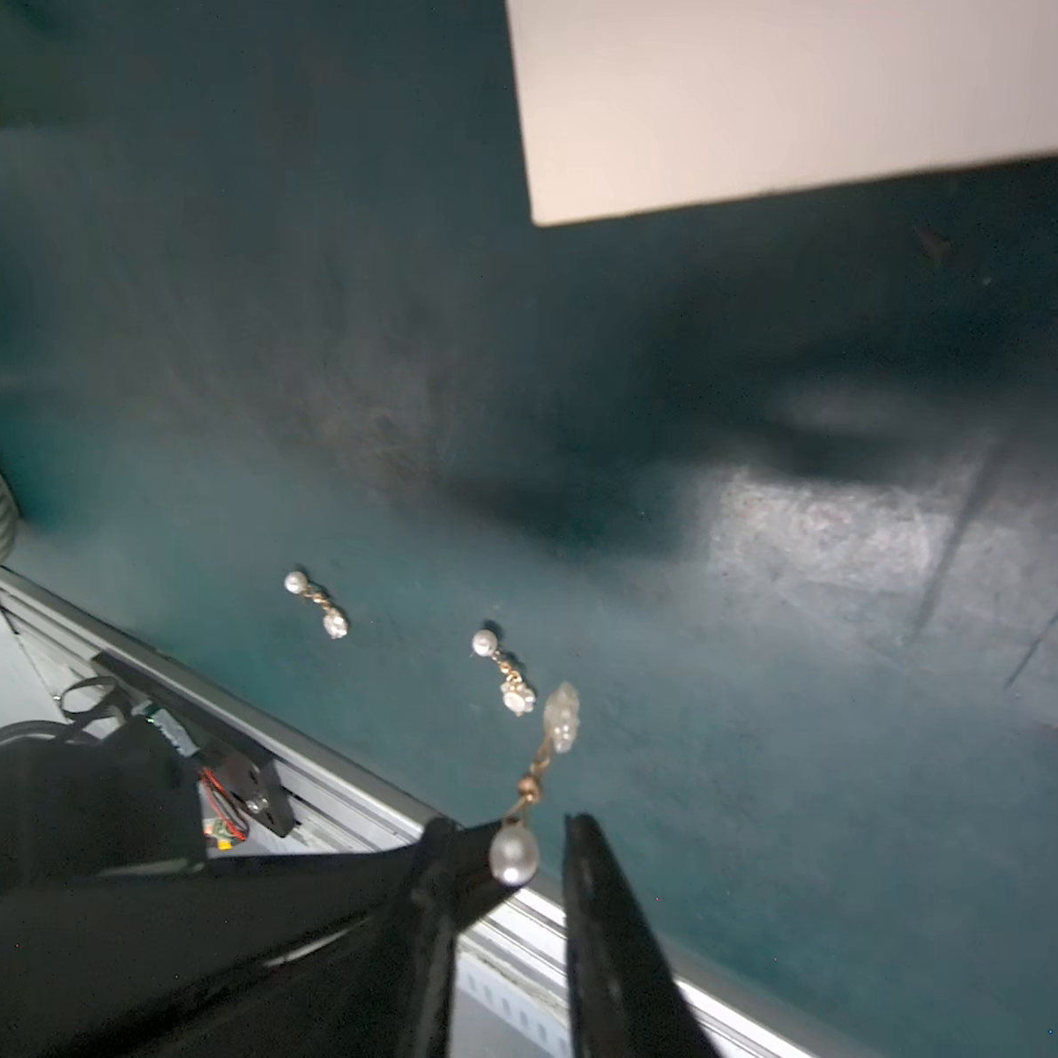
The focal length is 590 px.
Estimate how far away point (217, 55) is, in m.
0.15
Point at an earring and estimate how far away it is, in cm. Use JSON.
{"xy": [297, 582], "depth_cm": 23.6}
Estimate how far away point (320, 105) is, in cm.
14.2
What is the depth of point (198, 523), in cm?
26.6
